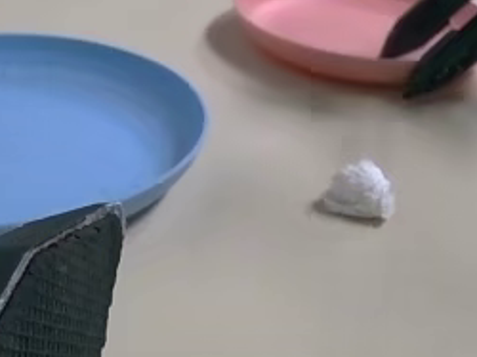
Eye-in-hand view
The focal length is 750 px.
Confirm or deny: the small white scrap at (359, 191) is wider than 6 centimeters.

No

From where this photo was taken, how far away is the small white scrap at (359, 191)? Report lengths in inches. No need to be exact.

13

